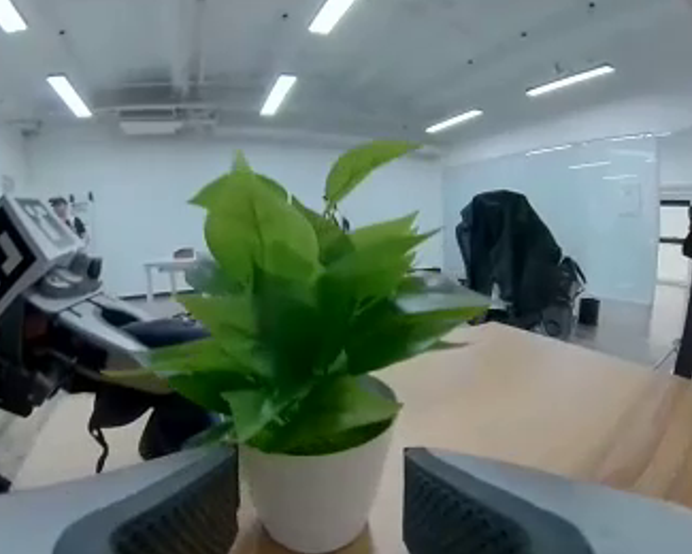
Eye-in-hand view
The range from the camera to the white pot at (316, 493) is 17.2 centimeters.
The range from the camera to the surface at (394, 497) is 25.0 centimeters.
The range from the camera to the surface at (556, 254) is 163.5 centimeters.
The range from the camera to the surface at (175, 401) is 22.2 centimeters.
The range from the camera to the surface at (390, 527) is 21.6 centimeters.
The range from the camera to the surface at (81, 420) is 31.1 centimeters.
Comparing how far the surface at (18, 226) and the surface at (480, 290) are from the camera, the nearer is the surface at (18, 226).
